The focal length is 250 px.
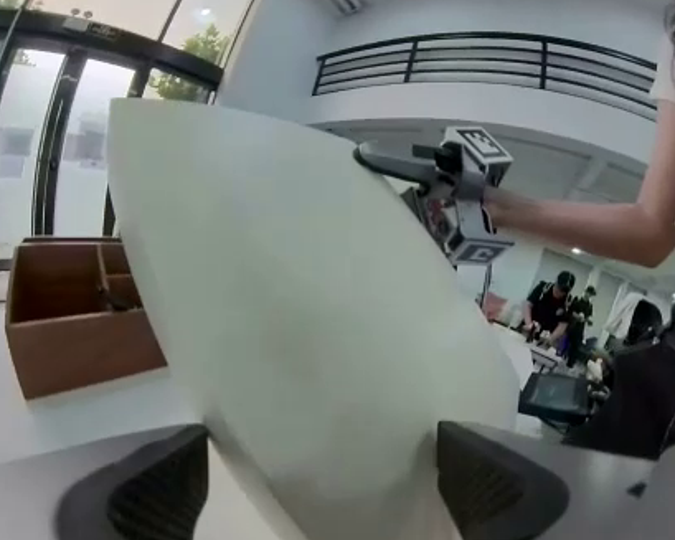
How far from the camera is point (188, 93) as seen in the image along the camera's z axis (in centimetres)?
252.9

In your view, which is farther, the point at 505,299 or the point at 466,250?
the point at 505,299

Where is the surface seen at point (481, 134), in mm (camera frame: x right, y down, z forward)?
(174, -169, 267)

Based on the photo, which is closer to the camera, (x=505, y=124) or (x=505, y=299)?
(x=505, y=124)

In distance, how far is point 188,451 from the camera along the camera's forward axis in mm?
102

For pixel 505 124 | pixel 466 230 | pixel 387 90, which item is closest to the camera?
pixel 466 230

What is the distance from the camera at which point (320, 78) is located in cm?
345.7

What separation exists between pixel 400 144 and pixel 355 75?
126.2 centimetres

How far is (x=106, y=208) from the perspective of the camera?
216.4cm

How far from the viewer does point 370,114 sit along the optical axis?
281.5cm

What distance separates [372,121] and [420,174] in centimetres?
320.2

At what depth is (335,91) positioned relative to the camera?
3333 millimetres

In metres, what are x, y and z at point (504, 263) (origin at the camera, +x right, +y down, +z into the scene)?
(4.556, -0.281, 6.160)

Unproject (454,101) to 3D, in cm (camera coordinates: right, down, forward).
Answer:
(120.1, -176.2, 223.8)

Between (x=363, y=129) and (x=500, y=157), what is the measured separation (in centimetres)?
399.3

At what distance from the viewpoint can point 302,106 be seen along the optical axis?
345.9 centimetres

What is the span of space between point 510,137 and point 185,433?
11.852 feet

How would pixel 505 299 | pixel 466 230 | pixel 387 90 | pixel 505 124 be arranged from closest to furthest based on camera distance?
pixel 466 230 → pixel 505 124 → pixel 387 90 → pixel 505 299

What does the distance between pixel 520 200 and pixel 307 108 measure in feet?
12.95

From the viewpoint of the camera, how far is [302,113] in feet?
11.33

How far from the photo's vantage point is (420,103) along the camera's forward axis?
2.46 meters

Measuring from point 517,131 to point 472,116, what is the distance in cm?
45.3

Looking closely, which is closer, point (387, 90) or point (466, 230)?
point (466, 230)
